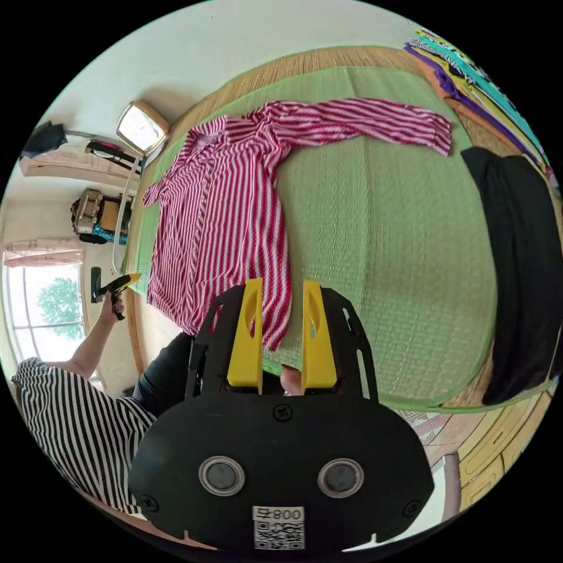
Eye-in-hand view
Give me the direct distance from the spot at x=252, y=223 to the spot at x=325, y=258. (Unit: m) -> They're about 0.119 m apart.
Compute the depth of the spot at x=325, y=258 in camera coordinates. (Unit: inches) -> 7.7 in from the camera.
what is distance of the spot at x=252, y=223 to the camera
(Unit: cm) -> Looks like 23.3 cm.
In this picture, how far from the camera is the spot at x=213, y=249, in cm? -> It's about 28.1 cm away.
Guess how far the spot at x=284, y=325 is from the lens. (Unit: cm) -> Its depth is about 21.8 cm.
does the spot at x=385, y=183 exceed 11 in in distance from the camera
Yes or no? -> no
